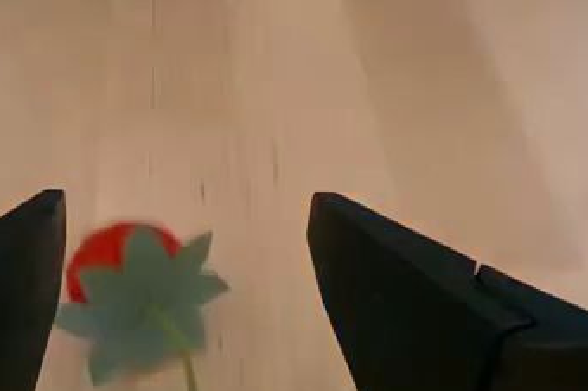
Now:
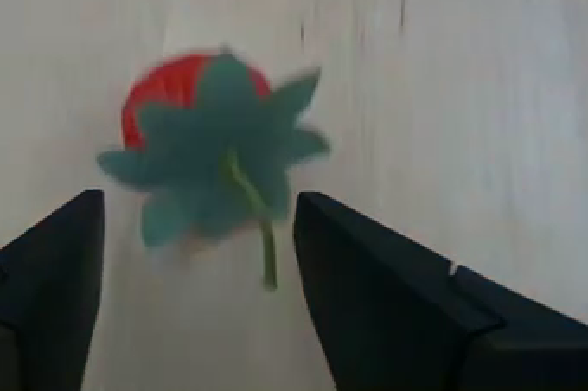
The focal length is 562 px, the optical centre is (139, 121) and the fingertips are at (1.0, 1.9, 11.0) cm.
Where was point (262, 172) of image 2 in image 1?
[179, 313]
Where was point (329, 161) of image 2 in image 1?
[231, 297]
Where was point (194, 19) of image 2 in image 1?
[117, 189]
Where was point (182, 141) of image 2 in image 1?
[116, 294]
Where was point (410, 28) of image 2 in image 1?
[283, 186]
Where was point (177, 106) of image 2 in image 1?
[110, 267]
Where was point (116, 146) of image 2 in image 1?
[63, 300]
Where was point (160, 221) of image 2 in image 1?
[104, 362]
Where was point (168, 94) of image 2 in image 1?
[102, 258]
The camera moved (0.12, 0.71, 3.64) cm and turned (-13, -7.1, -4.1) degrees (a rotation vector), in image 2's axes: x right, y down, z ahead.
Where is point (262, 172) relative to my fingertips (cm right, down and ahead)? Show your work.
Match in image 1: (179, 313)
Lens distortion: small
With the camera's turn undone = (179, 313) rotated by (13, 7.1, 4.1) degrees = (237, 185)
Disparity in x = 237 - 262 = -25 px
Pixels from centre = 237 - 139 = 98 px
Depth = (focal length * move right - pixels from centre * move ahead) / disparity = (562 * 0.12 - 98 * 3.64) / (-25) = (67.44 - 356.72) / (-25) = -289.28 / (-25) = 11.6 cm
Right of the camera = (x - centre x) * depth / focal length = (262 - 139) * 11.6 / 562 = 2.5 cm
Down from the camera = (y - centre y) * depth / focal length = (172 - 121) * 11.6 / 562 = 1.1 cm
Offset = (right, down, depth) - fingertips = (2.5, 1.1, 11.6) - (1.0, 1.9, 11.0) = (1.5, -0.8, 0.6) cm
Is that point where the fingertips would close? maybe
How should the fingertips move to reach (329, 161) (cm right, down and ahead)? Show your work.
Match in image 1: (231, 297)
Lens distortion: small
With the camera's turn undone = (231, 297) rotated by (13, 7.1, 4.1) degrees = (290, 175)
Disparity in x = 290 - 329 = -39 px
Pixels from centre = 290 - 139 = 151 px
Depth = (focal length * move right - pixels from centre * move ahead) / disparity = (562 * 0.12 - 151 * 3.64) / (-39) = (67.44 - 549.64) / (-39) = -482.2 / (-39) = 12.4 cm
Right of the camera = (x - centre x) * depth / focal length = (329 - 139) * 12.4 / 562 = 4.2 cm
Down from the camera = (y - centre y) * depth / focal length = (161 - 121) * 12.4 / 562 = 0.9 cm
Offset = (right, down, depth) - fingertips = (4.2, 0.9, 12.4) - (1.0, 1.9, 11.0) = (3.2, -1.0, 1.4) cm
Is that point where the fingertips would close? no
